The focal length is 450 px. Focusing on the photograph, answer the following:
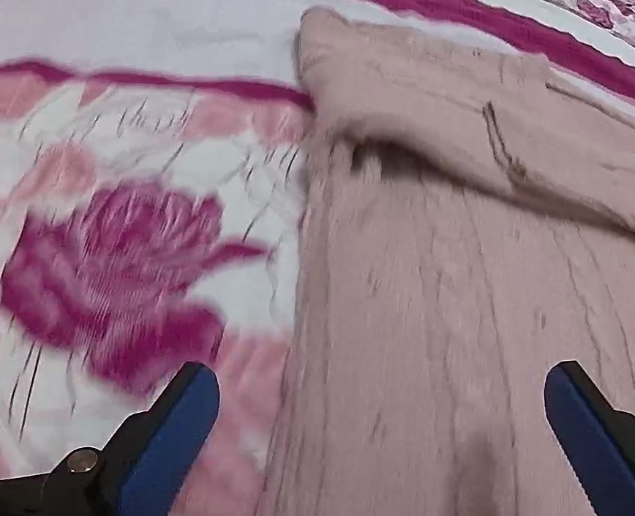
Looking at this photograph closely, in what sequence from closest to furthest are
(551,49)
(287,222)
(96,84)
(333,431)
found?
(333,431) < (287,222) < (96,84) < (551,49)

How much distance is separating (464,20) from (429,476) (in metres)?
0.432

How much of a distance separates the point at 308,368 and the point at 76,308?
0.260 feet

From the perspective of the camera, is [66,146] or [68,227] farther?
[66,146]

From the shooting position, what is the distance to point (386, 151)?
200 mm

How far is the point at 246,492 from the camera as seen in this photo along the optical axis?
0.367ft

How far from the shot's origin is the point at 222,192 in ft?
0.594

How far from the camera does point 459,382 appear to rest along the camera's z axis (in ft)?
0.461

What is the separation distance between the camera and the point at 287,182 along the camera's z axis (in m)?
0.196

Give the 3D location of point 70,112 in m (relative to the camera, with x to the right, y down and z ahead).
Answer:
(-0.130, -0.072, 0.198)

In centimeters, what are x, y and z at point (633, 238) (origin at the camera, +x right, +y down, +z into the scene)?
(18.7, -1.1, 22.0)

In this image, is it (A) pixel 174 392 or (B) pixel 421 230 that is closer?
(A) pixel 174 392

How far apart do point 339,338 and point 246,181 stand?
8.5 centimetres

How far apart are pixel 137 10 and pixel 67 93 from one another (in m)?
0.115

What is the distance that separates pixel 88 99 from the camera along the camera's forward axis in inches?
8.18

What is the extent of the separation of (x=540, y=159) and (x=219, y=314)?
188mm

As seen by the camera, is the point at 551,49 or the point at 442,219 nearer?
the point at 442,219

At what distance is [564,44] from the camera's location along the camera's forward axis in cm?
41.6

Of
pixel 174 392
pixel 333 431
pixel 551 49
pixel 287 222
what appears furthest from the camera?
pixel 551 49

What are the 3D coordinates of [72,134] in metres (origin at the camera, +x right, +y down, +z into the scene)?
(-0.120, -0.057, 0.188)

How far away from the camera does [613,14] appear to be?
63.4 cm

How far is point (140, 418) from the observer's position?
8.6cm

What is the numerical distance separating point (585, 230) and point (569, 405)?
6.19 inches
